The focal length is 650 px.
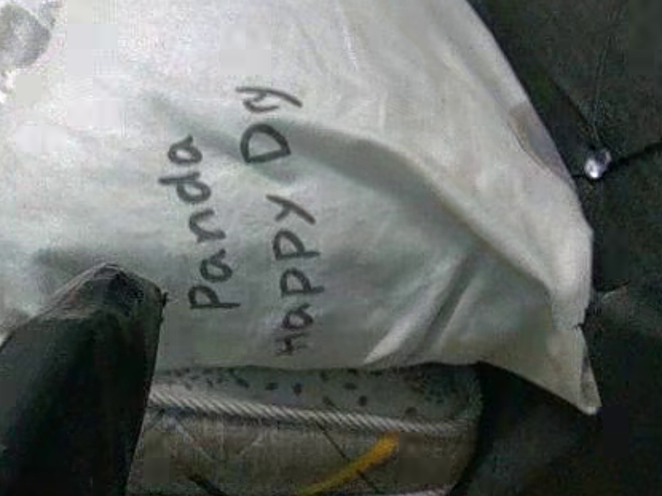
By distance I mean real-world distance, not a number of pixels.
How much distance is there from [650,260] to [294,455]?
22.4 centimetres

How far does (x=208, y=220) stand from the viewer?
0.300 meters

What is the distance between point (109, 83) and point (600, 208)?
27.9 centimetres

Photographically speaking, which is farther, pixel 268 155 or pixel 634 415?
pixel 268 155

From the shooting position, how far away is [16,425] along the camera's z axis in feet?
0.195

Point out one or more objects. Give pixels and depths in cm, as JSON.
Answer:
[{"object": "pillow", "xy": [292, 136], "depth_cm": 30.8}]

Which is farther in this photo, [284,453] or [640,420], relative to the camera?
[284,453]

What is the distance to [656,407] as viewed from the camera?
0.269 ft

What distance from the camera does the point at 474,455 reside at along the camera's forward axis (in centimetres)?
43.9

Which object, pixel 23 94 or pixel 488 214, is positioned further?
pixel 23 94

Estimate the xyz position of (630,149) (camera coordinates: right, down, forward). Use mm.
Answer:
(168, -55, 369)

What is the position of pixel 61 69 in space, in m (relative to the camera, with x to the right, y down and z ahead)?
(-0.147, -0.097, 0.356)

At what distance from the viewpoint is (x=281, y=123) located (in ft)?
1.000

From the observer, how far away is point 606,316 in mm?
96

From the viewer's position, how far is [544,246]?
1.029ft

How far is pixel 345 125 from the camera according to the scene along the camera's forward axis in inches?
12.32

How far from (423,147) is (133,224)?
0.143m

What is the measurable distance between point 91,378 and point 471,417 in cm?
38.3
